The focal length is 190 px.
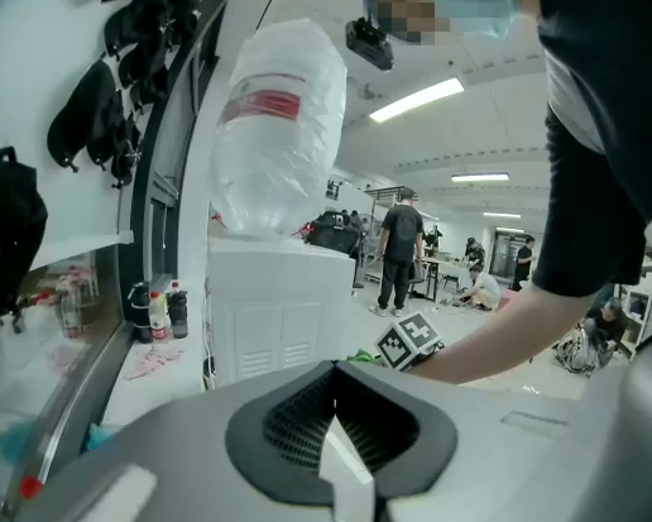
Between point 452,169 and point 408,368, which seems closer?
point 408,368

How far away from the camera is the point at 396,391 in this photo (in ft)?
0.228

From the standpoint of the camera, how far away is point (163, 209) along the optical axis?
110.8cm

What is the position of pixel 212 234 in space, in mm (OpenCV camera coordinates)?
(-229, -55, 354)

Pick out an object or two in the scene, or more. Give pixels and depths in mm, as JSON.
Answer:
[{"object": "dispenser", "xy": [276, 312], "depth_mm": 309}]

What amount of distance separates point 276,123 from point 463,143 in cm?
370.9

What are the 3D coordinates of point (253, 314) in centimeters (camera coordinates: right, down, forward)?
(-11.6, 8.4, 28.7)

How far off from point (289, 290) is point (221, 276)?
11.2 cm

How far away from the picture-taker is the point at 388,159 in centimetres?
377.2

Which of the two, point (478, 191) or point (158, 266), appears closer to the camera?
point (158, 266)

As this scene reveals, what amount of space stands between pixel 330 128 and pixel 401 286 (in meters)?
2.292

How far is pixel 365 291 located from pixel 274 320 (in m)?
3.129

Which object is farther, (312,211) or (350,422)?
(312,211)

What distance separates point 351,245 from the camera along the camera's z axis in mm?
1910

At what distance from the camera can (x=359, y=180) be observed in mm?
4698

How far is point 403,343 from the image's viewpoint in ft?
0.846

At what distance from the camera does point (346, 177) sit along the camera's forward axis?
15.325 feet

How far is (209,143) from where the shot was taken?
139.9 cm
